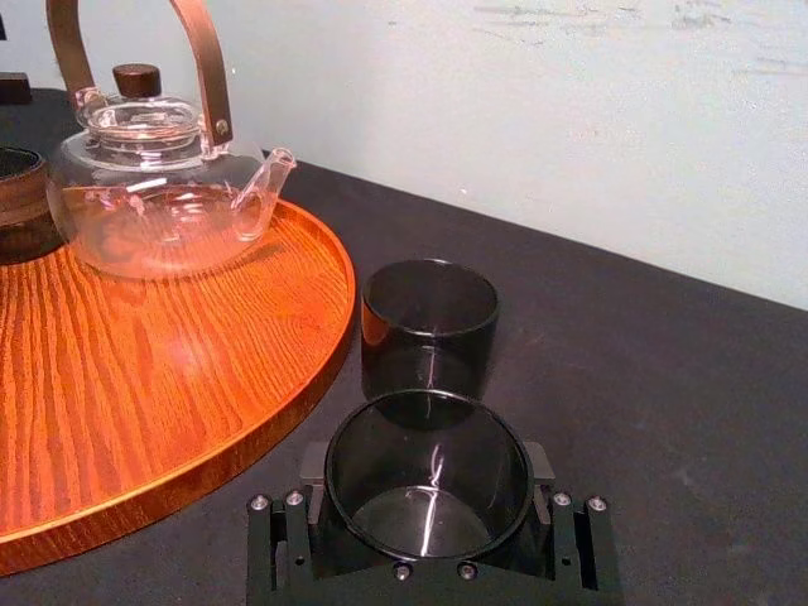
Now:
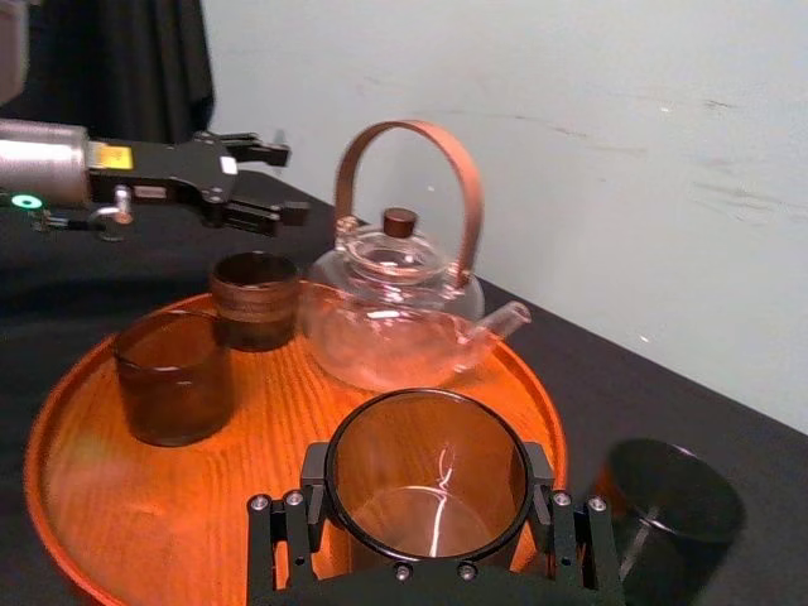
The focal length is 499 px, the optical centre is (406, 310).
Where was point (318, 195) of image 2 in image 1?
hidden
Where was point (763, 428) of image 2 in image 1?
[568, 251]
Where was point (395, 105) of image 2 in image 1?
out of view
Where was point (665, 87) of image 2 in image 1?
out of view
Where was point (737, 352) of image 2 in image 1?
[543, 184]
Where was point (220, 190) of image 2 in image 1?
out of view
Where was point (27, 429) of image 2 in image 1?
out of view
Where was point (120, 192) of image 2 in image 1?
out of view
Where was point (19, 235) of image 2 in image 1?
out of view
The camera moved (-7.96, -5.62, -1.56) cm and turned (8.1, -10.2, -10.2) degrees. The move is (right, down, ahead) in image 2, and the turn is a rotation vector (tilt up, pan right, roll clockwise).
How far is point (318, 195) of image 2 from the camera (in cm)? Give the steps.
Match in image 1: hidden, so can't triangulate
Depth by eye ≈ 81.2 cm
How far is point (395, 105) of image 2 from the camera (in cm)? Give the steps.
Match in image 1: out of view, so can't triangulate
Depth by eye ≈ 63.8 cm
